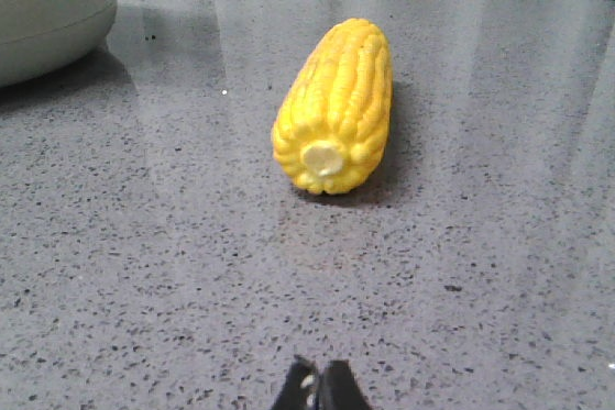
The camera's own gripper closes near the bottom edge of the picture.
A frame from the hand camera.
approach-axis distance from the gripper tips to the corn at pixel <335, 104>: 0.135 m
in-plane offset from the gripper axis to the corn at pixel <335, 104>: 0.008 m to the right and 0.049 m up
